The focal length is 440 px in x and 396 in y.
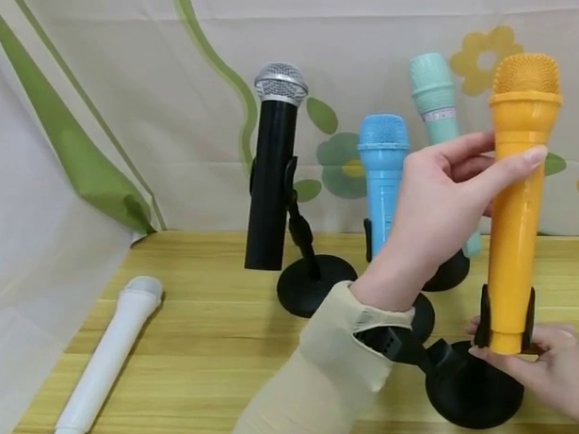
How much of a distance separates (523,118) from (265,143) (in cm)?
26.0

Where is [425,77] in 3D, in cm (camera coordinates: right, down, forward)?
(13.2, -15.4, 42.7)

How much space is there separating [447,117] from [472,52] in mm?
90

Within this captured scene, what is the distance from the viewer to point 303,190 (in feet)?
2.135

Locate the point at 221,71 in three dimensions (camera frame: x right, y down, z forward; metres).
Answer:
(-0.072, -0.183, 0.557)

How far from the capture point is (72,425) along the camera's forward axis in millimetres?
528

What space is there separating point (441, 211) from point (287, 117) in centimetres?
24.4

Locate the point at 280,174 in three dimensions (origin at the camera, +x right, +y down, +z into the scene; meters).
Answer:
(-0.007, -0.046, 0.456)

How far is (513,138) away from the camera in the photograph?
27.0cm

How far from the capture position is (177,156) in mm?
687

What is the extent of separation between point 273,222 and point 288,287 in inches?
7.55

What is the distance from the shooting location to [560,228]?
602 mm

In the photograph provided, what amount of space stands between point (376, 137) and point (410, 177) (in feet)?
0.341

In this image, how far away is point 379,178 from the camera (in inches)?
15.55

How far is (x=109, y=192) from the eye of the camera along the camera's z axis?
682mm

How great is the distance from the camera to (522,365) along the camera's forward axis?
35.8 cm

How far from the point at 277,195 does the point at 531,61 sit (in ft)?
0.881

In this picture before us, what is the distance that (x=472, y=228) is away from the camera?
0.266 m
